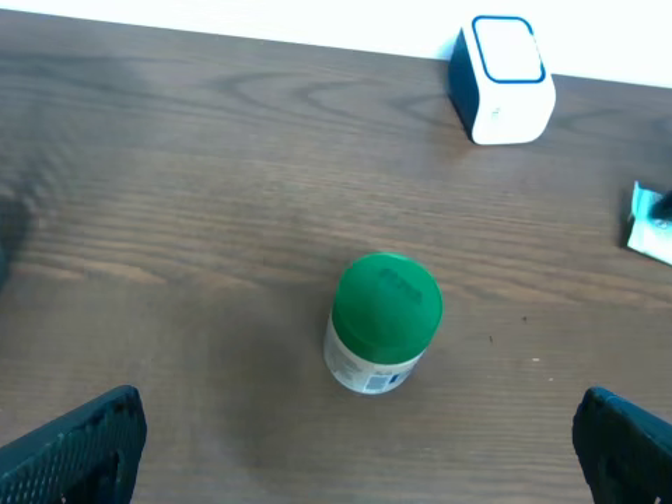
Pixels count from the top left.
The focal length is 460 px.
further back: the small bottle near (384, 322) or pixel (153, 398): pixel (153, 398)
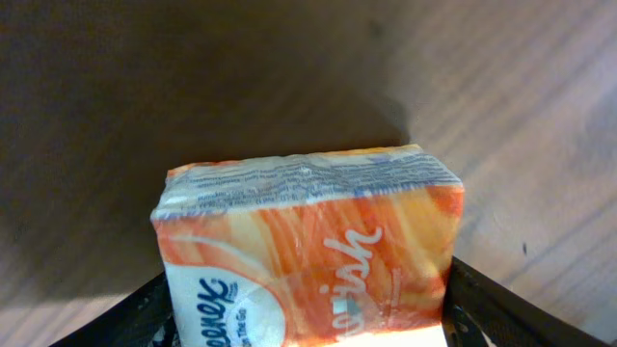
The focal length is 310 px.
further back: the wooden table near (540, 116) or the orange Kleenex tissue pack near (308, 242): the wooden table
